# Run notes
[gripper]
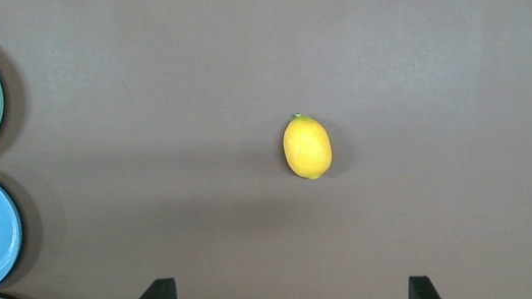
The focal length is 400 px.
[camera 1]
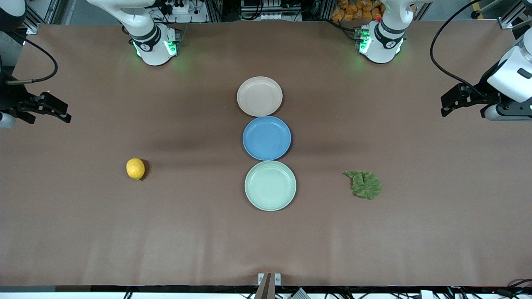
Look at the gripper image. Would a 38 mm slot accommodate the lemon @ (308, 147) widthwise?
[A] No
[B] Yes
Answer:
A
